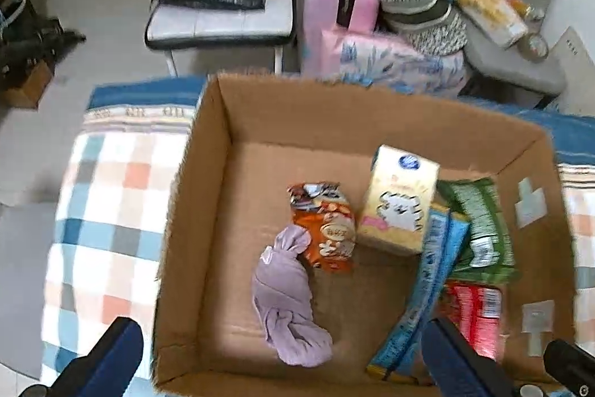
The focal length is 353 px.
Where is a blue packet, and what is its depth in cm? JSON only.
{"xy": [426, 286], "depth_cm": 27.7}
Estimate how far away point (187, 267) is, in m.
0.262
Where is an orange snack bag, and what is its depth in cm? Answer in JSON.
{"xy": [326, 228], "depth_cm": 28.1}
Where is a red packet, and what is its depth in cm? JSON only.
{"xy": [474, 312], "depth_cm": 27.0}
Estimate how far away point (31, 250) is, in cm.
60.6
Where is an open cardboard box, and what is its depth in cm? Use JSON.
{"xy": [187, 200], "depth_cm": 25.6}
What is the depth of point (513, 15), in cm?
74.1
